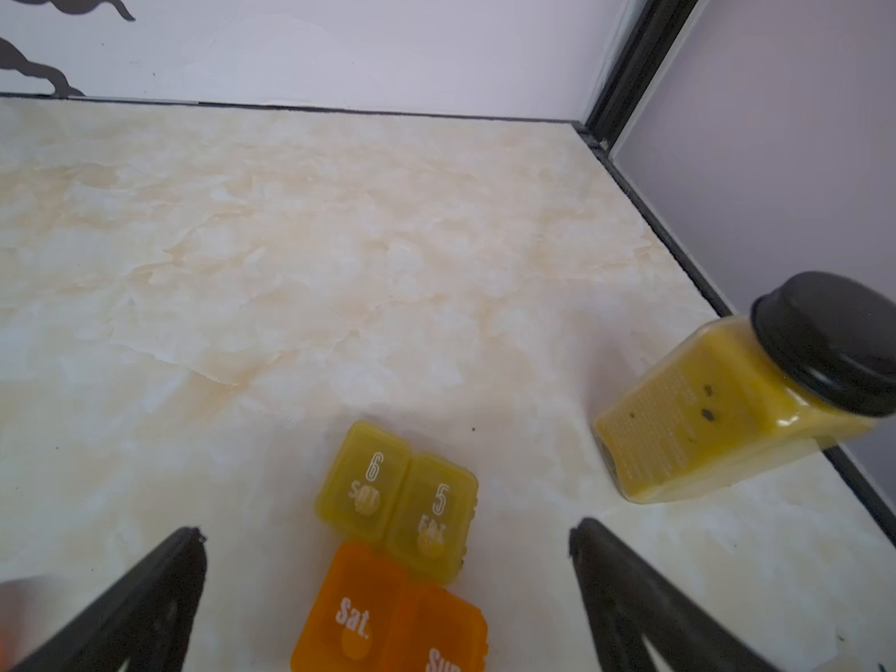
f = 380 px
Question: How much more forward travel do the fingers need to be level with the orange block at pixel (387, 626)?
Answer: 1.5 centimeters.

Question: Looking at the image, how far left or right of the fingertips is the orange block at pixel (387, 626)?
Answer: Left: 0.2 centimeters.

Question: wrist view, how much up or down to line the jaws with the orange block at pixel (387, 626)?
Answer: Down: 5.8 centimeters.

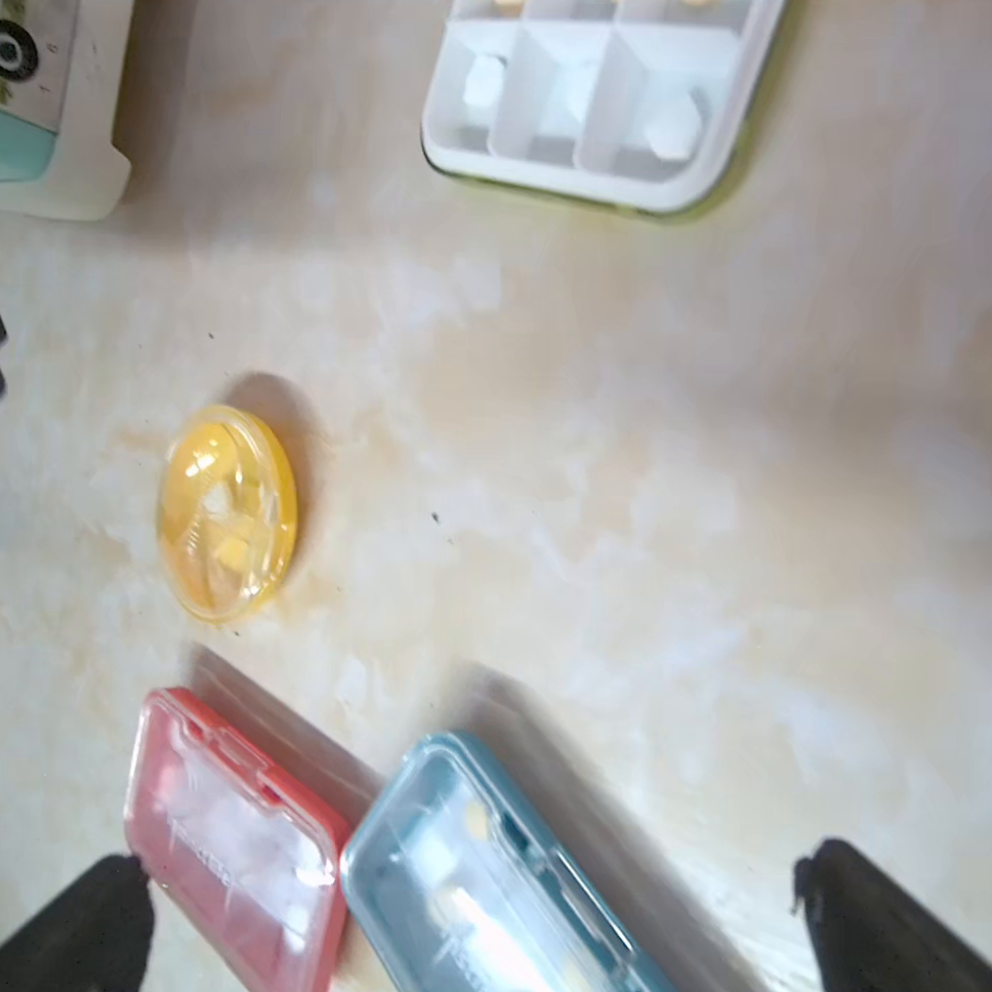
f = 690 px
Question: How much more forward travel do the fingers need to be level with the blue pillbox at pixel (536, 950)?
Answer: 4.7 centimeters.

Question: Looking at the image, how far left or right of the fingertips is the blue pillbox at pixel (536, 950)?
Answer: Right: 1.3 centimeters.

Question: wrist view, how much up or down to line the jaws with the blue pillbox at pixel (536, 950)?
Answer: Down: 8.4 centimeters.

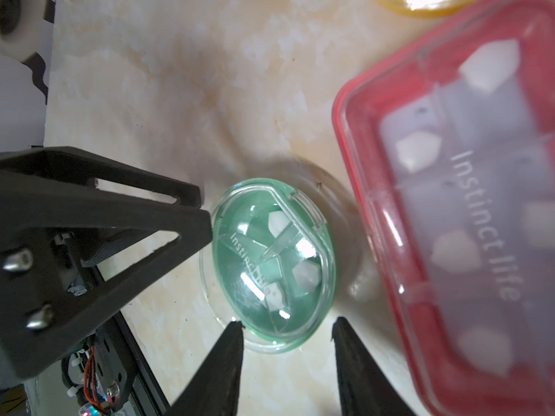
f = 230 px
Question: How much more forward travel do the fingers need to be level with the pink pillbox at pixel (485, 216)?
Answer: 0.9 centimeters.

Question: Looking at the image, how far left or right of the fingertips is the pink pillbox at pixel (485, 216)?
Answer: Right: 6.8 centimeters.

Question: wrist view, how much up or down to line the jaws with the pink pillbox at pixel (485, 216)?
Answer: Up: 4.8 centimeters.

